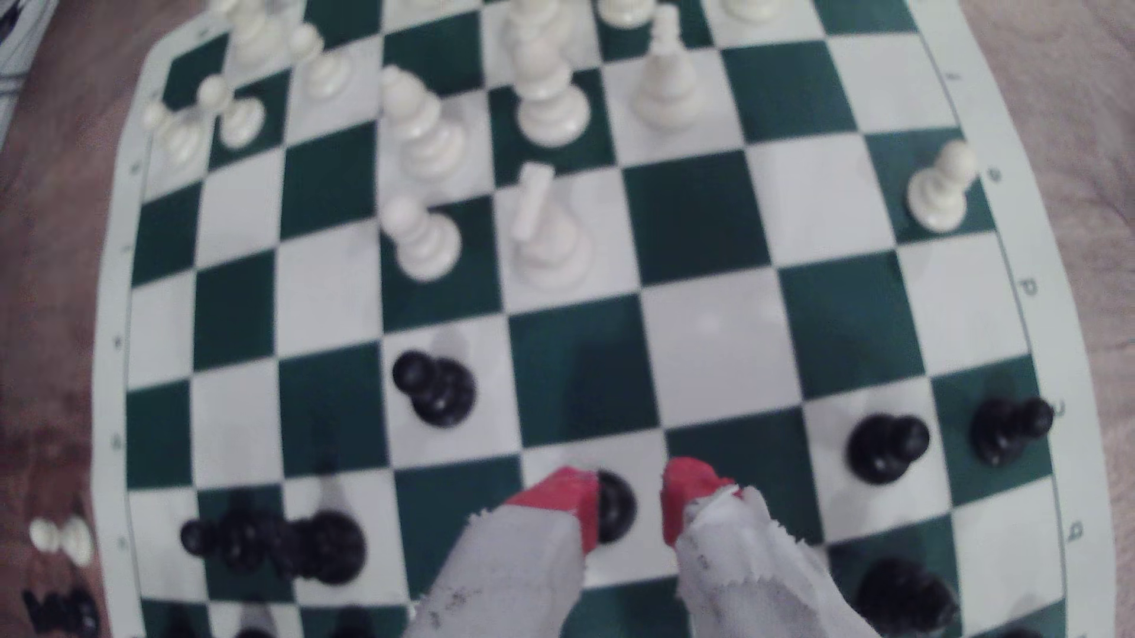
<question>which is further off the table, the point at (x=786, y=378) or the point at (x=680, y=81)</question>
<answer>The point at (x=680, y=81)</answer>
